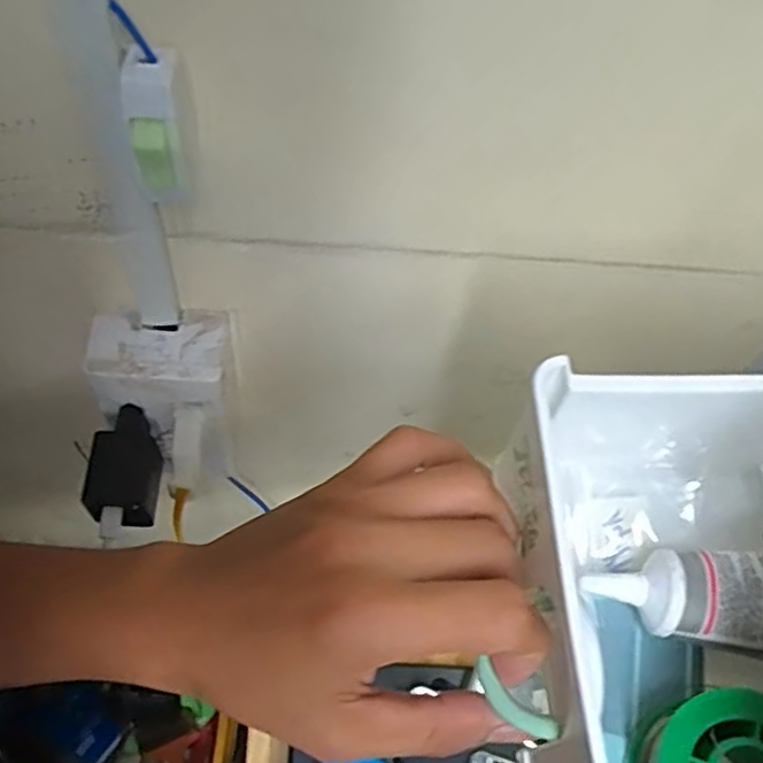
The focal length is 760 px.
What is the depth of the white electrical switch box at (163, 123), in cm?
26.4
